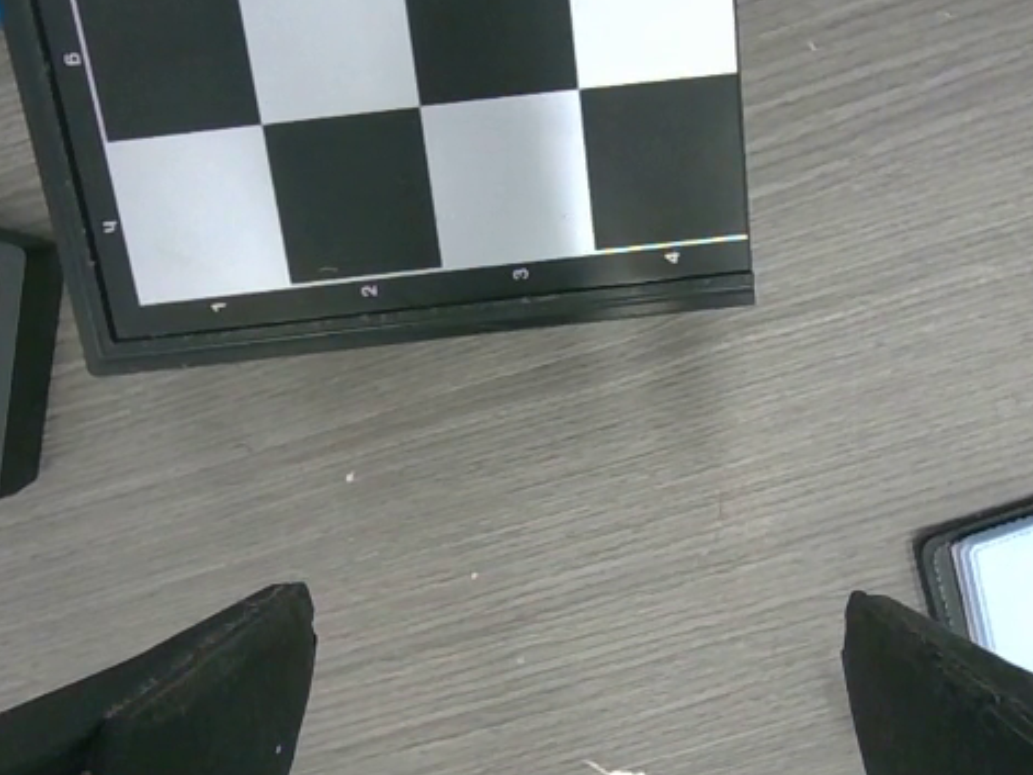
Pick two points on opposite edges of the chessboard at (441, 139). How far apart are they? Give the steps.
Actual size ≈ 15.7 cm
Endpoints: (42, 167), (740, 119)
Size in pixels = √((740 − 42)² + (167 − 119)²) = 700 px
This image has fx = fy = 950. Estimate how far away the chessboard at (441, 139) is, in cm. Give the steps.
Distance from the camera = focal length × actual size / size in pixels = 950 × 15.7 / 700 = 21.3 cm
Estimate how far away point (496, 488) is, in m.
0.273
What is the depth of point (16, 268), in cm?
23.6
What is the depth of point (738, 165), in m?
0.215
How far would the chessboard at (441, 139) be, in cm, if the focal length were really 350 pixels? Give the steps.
Distance from the camera = focal length × actual size / size in pixels = 350 × 15.7 / 700 = 7.8 cm
